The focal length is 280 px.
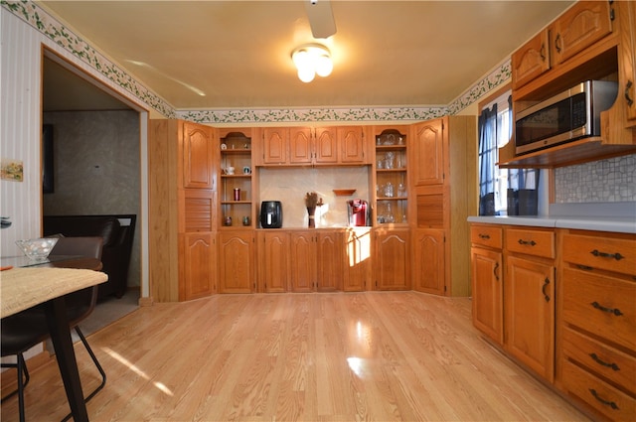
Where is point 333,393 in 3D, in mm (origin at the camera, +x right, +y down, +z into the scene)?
(85, 1014, 1557)

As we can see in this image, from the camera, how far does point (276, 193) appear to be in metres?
4.07

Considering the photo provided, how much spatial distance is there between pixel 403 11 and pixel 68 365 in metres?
2.87

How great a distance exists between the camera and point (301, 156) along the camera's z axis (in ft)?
12.3

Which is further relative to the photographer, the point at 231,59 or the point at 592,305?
the point at 231,59

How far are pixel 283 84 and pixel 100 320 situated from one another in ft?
10.4

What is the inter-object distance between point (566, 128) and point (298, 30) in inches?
80.9

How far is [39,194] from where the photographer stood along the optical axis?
6.61 ft

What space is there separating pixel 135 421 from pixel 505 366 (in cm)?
213

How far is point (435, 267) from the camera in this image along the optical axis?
3416 mm

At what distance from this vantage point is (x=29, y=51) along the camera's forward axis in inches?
76.8

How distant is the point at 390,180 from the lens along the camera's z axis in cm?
400

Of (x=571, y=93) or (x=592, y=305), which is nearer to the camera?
(x=592, y=305)

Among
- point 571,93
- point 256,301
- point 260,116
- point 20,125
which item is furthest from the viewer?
point 260,116

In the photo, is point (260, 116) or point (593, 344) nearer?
point (593, 344)

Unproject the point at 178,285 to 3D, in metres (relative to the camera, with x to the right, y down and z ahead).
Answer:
(-1.64, 0.87, 3.29)

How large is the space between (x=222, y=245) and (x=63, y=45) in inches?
94.4

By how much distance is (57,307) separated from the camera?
1068 millimetres

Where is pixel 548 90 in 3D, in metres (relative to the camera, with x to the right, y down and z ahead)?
(1.61, -0.84, 1.96)

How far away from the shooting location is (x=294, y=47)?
8.51 feet

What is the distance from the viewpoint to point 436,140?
3.43 m

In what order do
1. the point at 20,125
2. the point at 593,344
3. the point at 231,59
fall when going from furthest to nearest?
1. the point at 231,59
2. the point at 20,125
3. the point at 593,344

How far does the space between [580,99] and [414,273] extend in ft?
8.22
